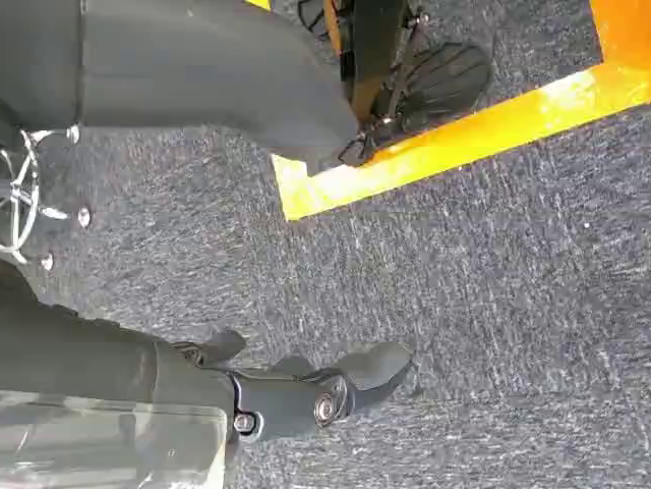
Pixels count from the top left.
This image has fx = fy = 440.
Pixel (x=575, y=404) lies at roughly 21.8 inches from the camera.
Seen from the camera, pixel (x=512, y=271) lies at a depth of 23.0 inches.
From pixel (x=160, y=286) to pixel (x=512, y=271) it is 25.8 inches.
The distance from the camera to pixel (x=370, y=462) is 26.7 inches.
